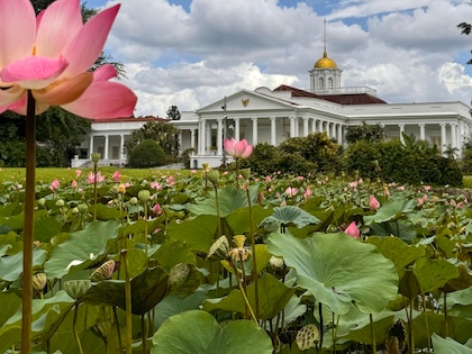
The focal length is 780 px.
Find the distance between the green lotus leaf at pixel x=338, y=270 and the camera.
A) 2.3 metres
B) 10.2 metres
C) 4.9 metres
D) 1.1 metres
Answer: A) 2.3 metres
